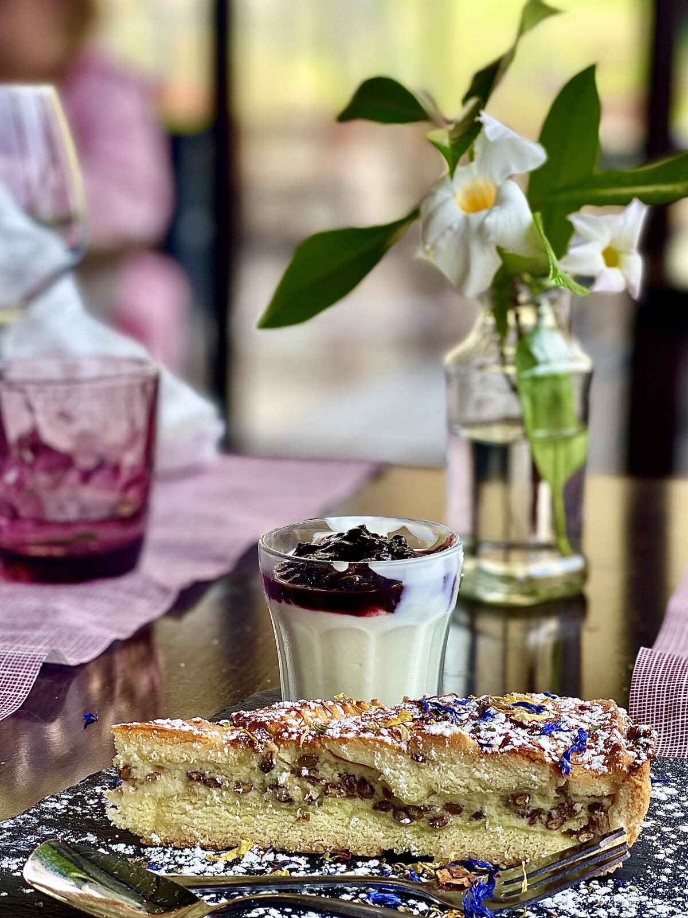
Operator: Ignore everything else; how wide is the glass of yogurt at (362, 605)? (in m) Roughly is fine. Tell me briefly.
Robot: Approximately 0.06 meters.
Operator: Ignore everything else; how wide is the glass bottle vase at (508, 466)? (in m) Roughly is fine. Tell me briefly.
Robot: Approximately 0.05 meters.
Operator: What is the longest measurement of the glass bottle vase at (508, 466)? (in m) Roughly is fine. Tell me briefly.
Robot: It comes to about 0.11 meters.
